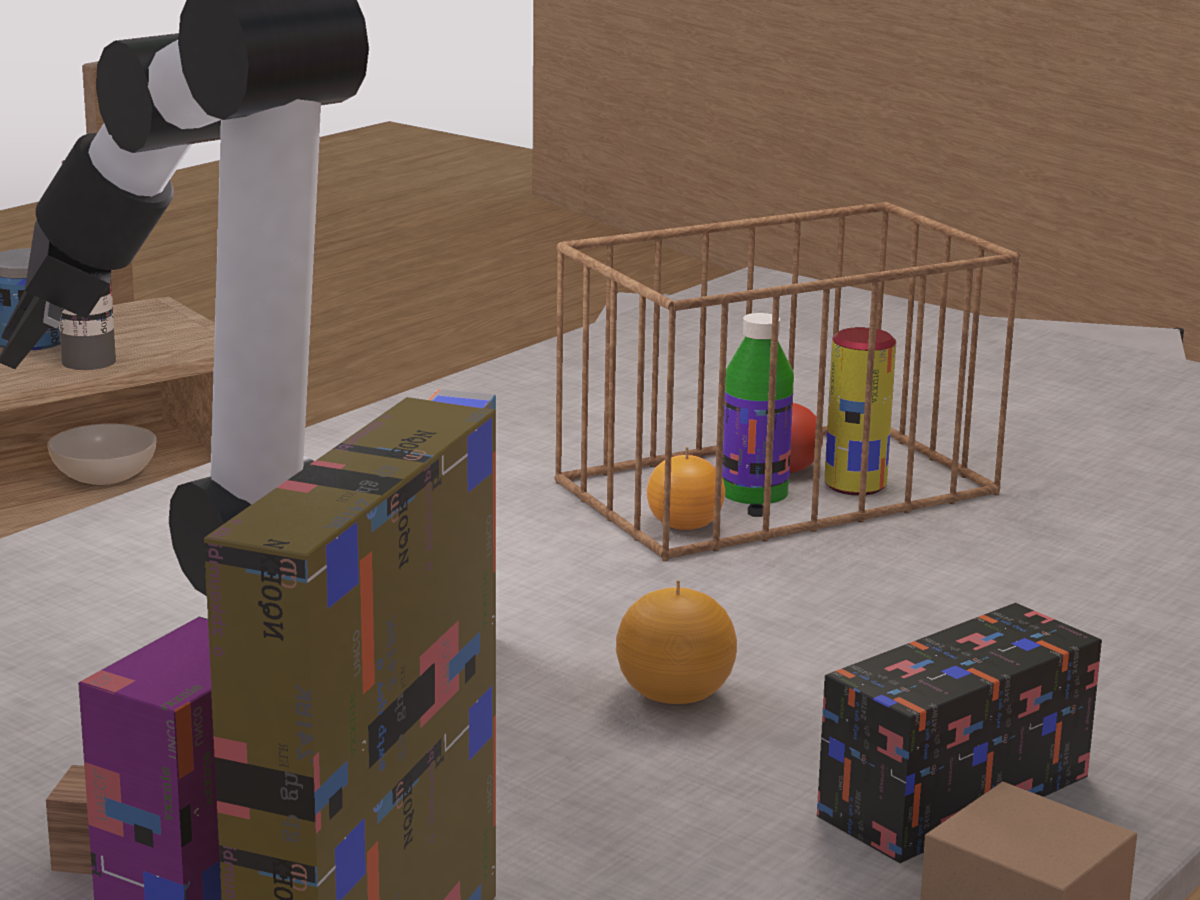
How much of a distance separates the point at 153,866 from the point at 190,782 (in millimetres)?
56

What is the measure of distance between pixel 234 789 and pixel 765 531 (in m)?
0.792

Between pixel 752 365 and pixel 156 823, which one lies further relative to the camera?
pixel 752 365

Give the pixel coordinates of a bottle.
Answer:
(754, 416)

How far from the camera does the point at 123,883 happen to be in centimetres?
119.6

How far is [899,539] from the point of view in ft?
5.857

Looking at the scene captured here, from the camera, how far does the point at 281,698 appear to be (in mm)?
1020

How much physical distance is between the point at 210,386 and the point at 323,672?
5.560 ft

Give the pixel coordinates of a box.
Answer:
(361, 668)

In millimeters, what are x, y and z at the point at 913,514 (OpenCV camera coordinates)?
(258, 53, 1836)

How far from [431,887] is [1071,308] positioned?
12.797 feet

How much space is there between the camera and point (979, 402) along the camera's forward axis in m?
2.102

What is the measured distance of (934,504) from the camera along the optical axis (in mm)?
1847

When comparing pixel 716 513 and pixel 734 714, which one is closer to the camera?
pixel 734 714

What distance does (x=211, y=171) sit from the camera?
681.6 centimetres

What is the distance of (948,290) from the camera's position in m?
5.192

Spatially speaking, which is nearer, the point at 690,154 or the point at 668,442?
the point at 668,442

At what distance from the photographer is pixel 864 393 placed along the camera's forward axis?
1.837 meters

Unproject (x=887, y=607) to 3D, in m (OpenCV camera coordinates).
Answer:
(0.214, 0.117, 1.662)
